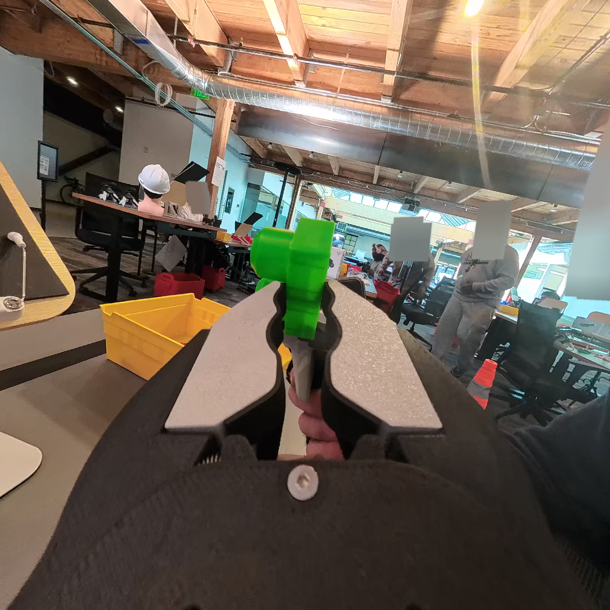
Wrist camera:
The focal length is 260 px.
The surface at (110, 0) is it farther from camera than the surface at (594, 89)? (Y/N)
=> N
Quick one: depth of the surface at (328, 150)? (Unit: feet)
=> 13.4
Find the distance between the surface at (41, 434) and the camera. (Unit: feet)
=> 1.0
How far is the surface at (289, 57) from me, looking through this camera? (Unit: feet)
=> 9.6
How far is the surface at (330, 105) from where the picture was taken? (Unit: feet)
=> 11.1
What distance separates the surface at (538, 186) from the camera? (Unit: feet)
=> 11.6
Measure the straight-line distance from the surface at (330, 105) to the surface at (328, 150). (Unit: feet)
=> 2.4
